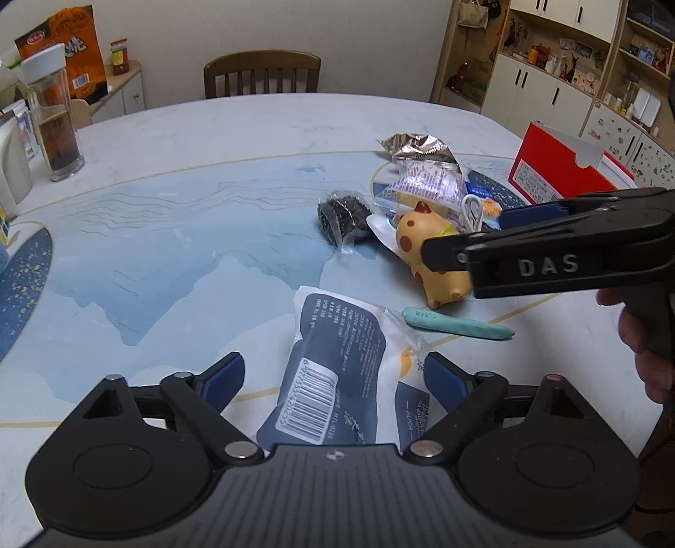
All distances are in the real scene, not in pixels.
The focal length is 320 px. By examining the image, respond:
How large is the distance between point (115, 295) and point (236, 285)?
0.334 feet

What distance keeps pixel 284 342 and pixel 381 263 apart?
10.9 cm

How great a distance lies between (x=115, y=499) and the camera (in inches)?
1.40

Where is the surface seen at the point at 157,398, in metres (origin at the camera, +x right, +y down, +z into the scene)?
(-0.056, 0.037, 0.083)

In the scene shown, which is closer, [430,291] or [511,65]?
[430,291]

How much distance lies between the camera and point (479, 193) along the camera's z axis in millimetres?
349

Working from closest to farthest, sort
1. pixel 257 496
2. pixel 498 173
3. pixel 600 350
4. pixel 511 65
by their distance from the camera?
1. pixel 257 496
2. pixel 600 350
3. pixel 498 173
4. pixel 511 65

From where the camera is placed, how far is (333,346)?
0.455 ft

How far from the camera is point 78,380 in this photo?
0.154 metres

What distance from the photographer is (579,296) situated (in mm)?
271

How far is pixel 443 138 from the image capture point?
509 mm

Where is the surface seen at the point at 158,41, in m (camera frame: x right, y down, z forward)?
(-0.635, -0.866, 0.755)

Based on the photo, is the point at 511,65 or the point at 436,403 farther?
the point at 511,65

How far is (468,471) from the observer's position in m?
0.049

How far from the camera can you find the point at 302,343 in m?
0.135

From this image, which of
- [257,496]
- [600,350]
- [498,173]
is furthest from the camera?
[498,173]

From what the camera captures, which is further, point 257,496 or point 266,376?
point 266,376

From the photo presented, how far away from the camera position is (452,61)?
96.37 inches

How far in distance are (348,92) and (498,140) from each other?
2.802 ft

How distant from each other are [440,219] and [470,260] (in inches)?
4.36

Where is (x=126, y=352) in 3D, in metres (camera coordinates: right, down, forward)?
(-0.141, 0.049, 0.177)

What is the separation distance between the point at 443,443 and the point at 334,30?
4.471 ft

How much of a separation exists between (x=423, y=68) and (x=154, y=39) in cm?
116.2
